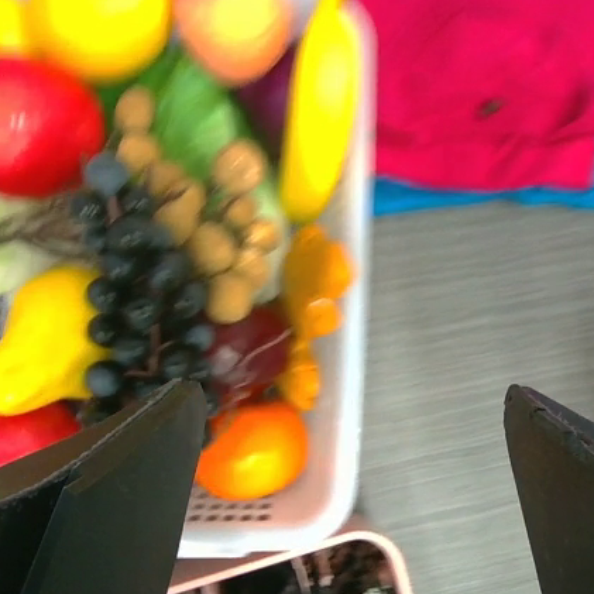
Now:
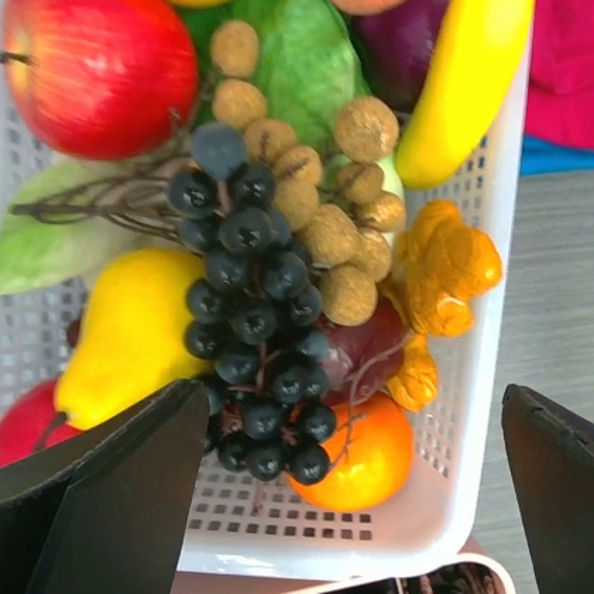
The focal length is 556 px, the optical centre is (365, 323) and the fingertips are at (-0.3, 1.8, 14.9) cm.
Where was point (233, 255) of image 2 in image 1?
[121, 255]
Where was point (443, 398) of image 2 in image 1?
[325, 391]
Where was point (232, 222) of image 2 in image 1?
[118, 227]
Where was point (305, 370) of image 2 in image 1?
[191, 354]
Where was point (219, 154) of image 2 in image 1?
[107, 175]
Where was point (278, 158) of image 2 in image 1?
[167, 189]
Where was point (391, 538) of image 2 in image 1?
[285, 517]
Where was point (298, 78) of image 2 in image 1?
[186, 131]
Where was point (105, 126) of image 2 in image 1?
[23, 168]
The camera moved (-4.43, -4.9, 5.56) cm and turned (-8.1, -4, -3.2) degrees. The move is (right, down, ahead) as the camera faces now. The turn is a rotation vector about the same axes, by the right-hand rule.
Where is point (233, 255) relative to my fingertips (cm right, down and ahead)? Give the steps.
Same point in image 1: (121, 255)
Lens distortion: small
Corrected for the turn = (121, 255) rotated by (8.1, 4, 3.2) degrees = (166, 164)
Disparity in y = 164 − 255 = -91 px
Pixels from centre = 164 − 323 = -159 px
Depth = (focal length × move down − pixels from centre × move ahead) ÷ disparity = (556 × (-4.9) − (-159) × 5.56) ÷ (-91) = (-2724.4 − (-884.04)) ÷ (-91) = -1840.36 ÷ (-91) = 20.2 cm
Right of the camera = (x − centre x) × depth ÷ focal length = (233 − 365) × 20.2 ÷ 556 = -4.8 cm
Down from the camera = (y − centre y) × depth ÷ focal length = (255 − 323) × 20.2 ÷ 556 = -2.5 cm
From the fingertips = (right, down, depth) − fingertips = (-4.8, -2.5, 20.2) − (-0.3, 1.8, 14.9) = (-4.5, -4.3, 5.3) cm
If I closed now, would that point be between the fingertips? no
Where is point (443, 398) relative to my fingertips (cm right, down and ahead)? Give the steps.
Same point in image 1: (325, 391)
Lens distortion: small
Corrected for the turn = (325, 391) rotated by (8.1, 4, 3.2) degrees = (363, 311)
Disparity in y = 311 − 398 = -87 px
Pixels from centre = 311 − 323 = -12 px
Depth = (focal length × move down − pixels from centre × move ahead) ÷ disparity = (556 × (-4.9) − (-12) × 5.56) ÷ (-87) = (-2724.4 − (-66.72)) ÷ (-87) = -2657.68 ÷ (-87) = 30.5 cm
Right of the camera = (x − centre x) × depth ÷ focal length = (443 − 365) × 30.5 ÷ 556 = 4.3 cm
Down from the camera = (y − centre y) × depth ÷ focal length = (398 − 323) × 30.5 ÷ 556 = 4.1 cm
From the fingertips = (right, down, depth) − fingertips = (4.3, 4.1, 30.5) − (-0.3, 1.8, 14.9) = (4.6, 2.3, 15.6) cm
If I closed now, would that point be between the fingertips? no
